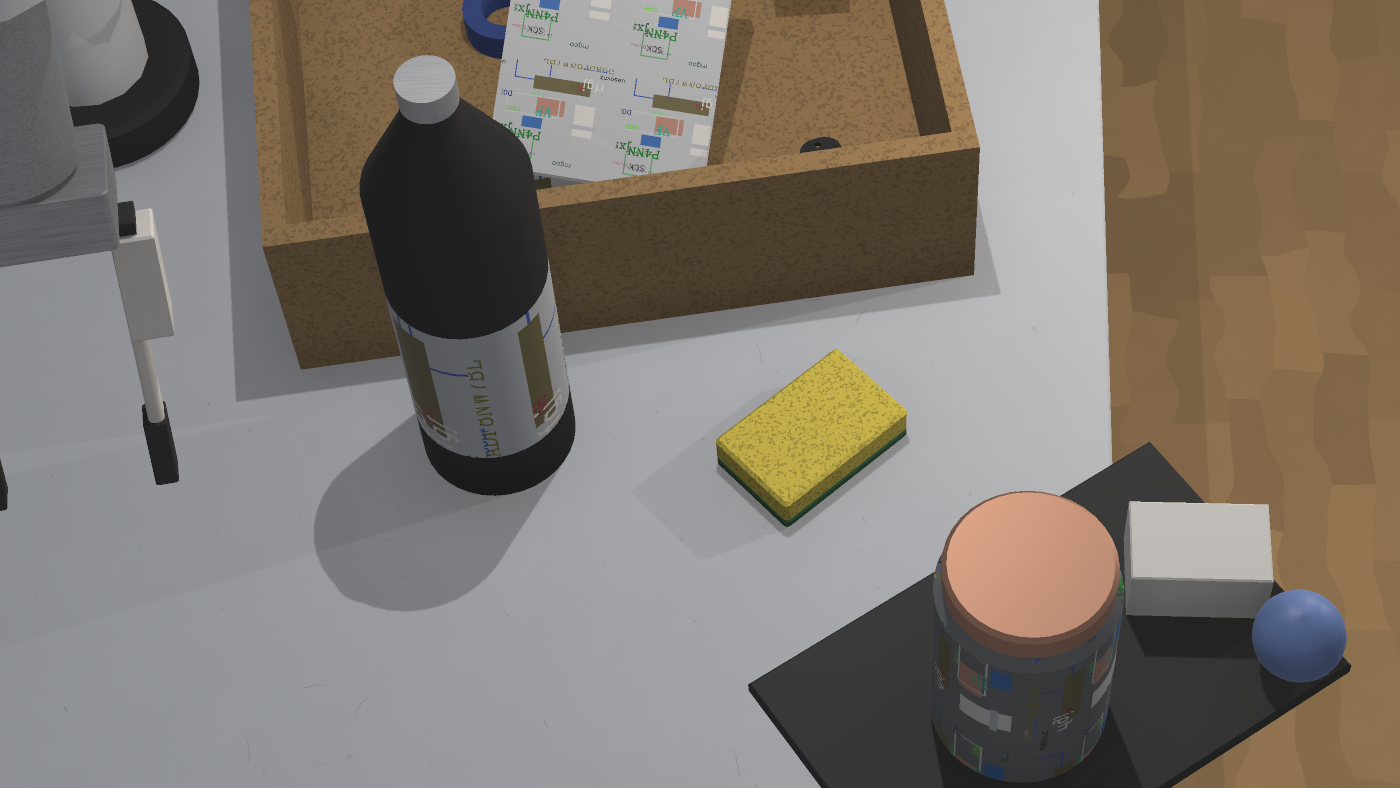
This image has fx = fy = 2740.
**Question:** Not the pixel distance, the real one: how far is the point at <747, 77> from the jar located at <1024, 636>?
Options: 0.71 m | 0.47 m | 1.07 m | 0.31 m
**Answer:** 0.71 m

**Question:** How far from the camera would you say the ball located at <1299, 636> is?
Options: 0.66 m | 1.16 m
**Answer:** 1.16 m

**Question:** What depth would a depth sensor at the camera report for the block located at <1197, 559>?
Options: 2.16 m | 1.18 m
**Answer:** 1.18 m

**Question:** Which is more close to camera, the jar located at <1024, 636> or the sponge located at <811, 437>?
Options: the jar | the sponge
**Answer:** the jar

